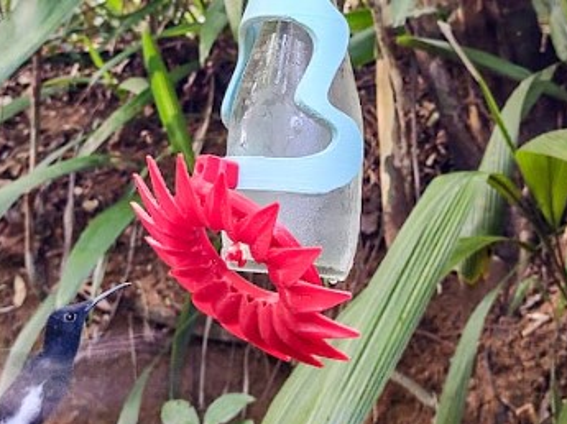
How far apart, point to point, are point (x=173, y=230) and the red plastic flower @ (x=225, y=286)? Round it.
about 3 cm
Taking 99 cm as the threshold, is the red plastic flower beyond it from the camera? (Y/N)
N
How far into the scene is the clear plastic bottle @ (x=296, y=138), counting from the camera? Round it.
about 63 cm
dist point (x=196, y=263) to the clear plastic bottle @ (x=296, y=138)? Round it.
about 8 cm
